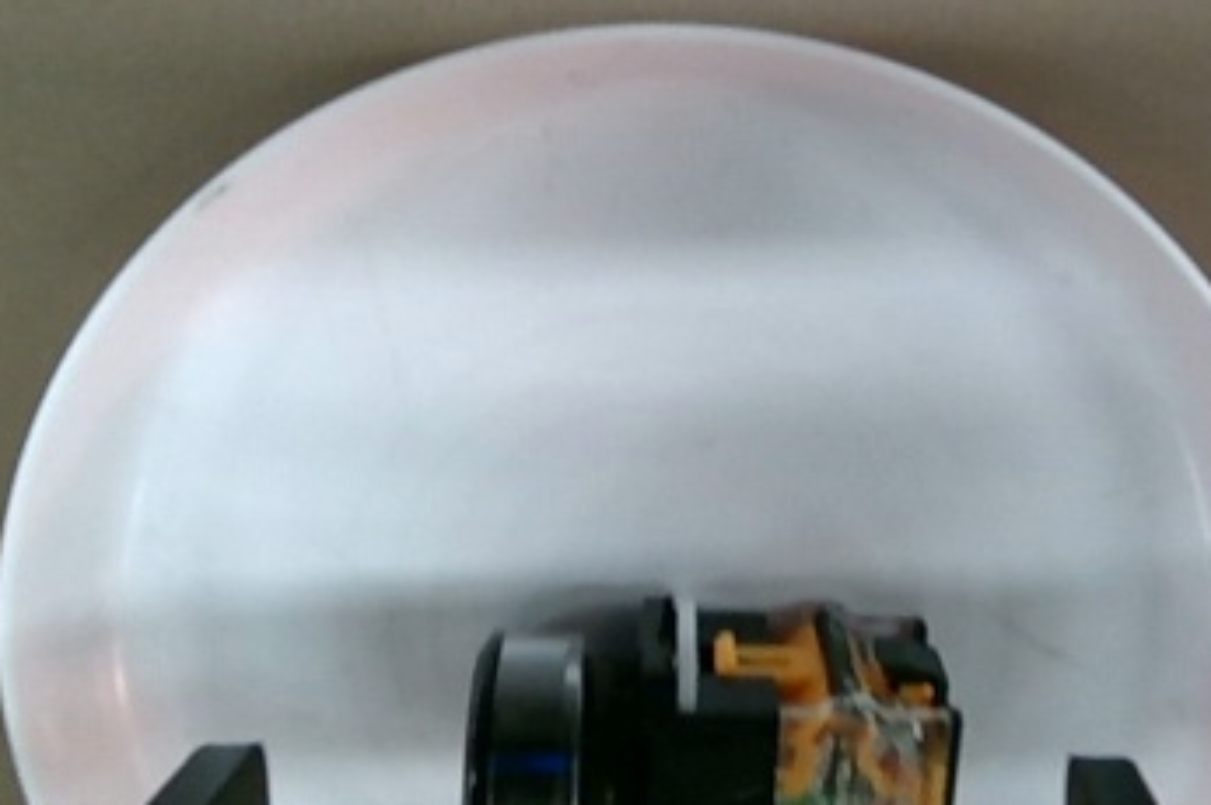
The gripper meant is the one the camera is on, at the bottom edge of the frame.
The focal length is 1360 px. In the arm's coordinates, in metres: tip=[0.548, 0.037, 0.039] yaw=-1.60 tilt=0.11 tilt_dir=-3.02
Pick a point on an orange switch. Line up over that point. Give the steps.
Orange switch: at (708, 764)
Spot straight below the gripper: (683, 718)
Offset right in the picture ≈ 0.003 m
Offset up in the picture ≈ -0.007 m
Picture right, in the arm's axes = (cos(yaw), sin(yaw)) = (cos(-1.60), sin(-1.60)) = (-0.029, -1.000)
Picture up, in the arm's axes = (-sin(yaw), cos(yaw)) = (1.000, -0.029)
Move = offset right × picture right + offset up × picture up = 0.003 × (-0.029, -1.000) + (-0.007) × (1.000, -0.029) = (-0.007, -0.003) m
Goal = tip + move = (0.548, 0.037) + (-0.007, -0.003) = (0.541, 0.034) m
Distance to move = √((-0.007)² + (-0.003)²) = 0.008 m
Lined up before moving (within 0.02 m)? 0.008 < 0.02, so yes
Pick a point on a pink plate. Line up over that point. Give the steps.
Pink plate: at (656, 292)
Spot straight below the gripper: (683, 718)
Offset right in the picture ≈ -0.003 m
Offset up in the picture ≈ 0.053 m
Picture right, in the arm's axes = (cos(yaw), sin(yaw)) = (cos(-1.60), sin(-1.60)) = (-0.029, -1.000)
Picture up, in the arm's axes = (-sin(yaw), cos(yaw)) = (1.000, -0.029)
Move = offset right × picture right + offset up × picture up = -0.003 × (-0.029, -1.000) + 0.053 × (1.000, -0.029) = (0.053, 0.001) m
Goal = tip + move = (0.548, 0.037) + (0.053, 0.001) = (0.601, 0.038) m
Distance to move = √(0.053² + 0.001²) = 0.053 m
Lined up before moving (within 0.02 m)? 0.053 ≥ 0.02, so no
